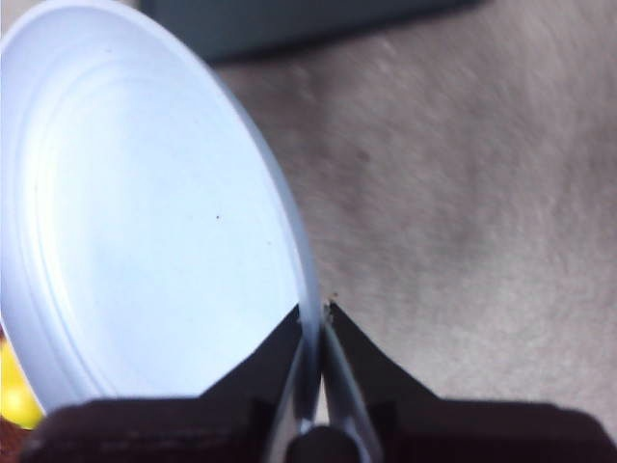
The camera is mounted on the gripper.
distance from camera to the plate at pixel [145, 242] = 18.4 centimeters
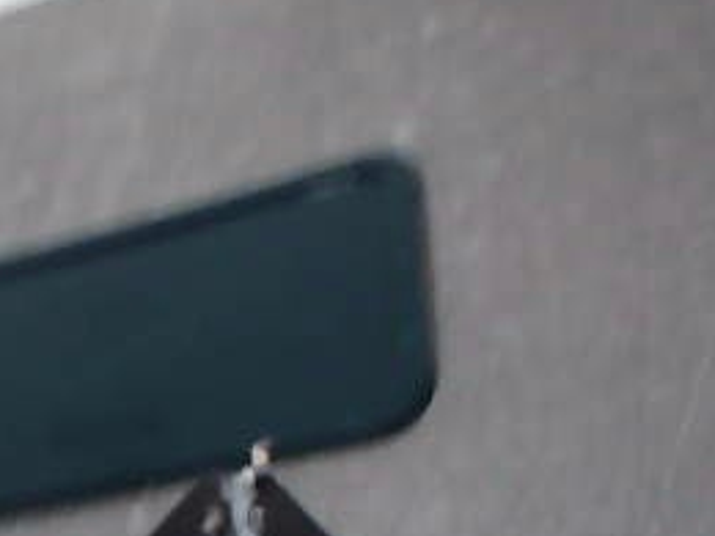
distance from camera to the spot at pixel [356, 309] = 49.8 centimeters
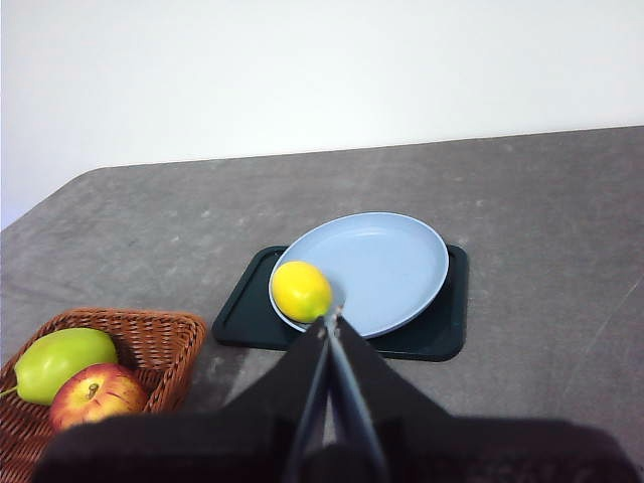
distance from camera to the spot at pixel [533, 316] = 43.3 centimeters
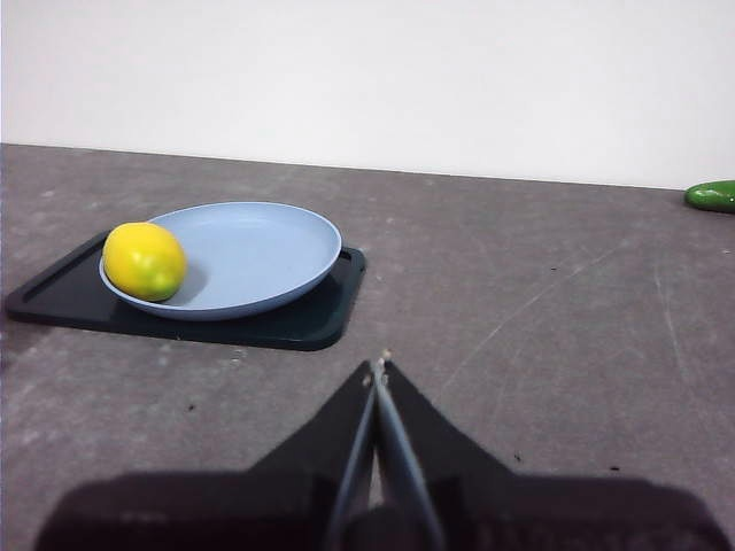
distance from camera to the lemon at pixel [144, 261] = 39.0 centimeters
